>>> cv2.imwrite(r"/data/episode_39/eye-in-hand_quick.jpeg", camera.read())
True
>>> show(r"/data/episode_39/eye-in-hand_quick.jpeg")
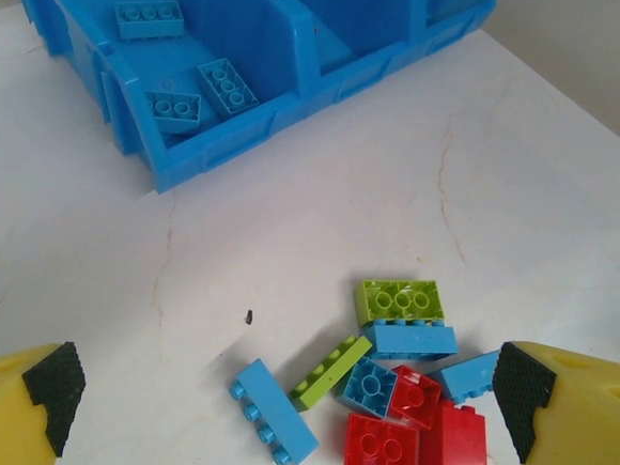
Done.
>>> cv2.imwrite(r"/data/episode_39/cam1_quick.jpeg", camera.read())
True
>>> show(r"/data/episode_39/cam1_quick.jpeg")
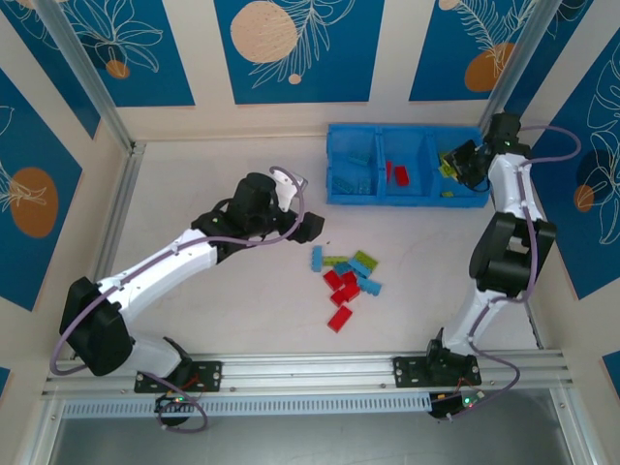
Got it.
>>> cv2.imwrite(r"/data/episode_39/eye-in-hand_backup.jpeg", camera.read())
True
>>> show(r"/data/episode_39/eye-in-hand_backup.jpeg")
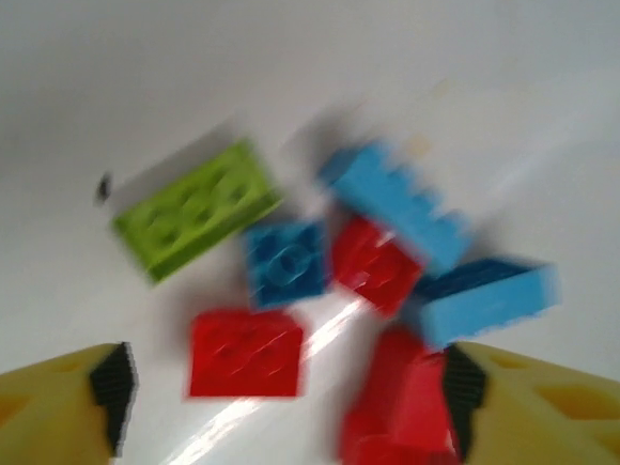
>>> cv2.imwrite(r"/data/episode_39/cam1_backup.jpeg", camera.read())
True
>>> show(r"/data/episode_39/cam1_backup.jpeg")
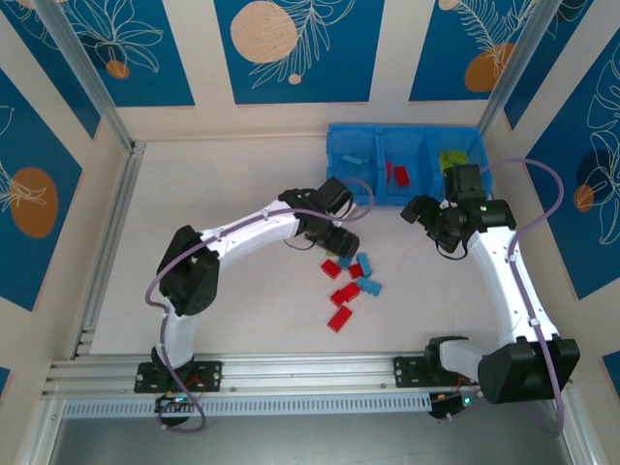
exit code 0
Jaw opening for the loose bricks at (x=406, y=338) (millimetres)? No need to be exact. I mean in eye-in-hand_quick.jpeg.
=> 25
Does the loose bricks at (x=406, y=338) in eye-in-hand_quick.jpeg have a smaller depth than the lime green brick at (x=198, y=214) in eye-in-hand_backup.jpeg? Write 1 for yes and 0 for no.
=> 0
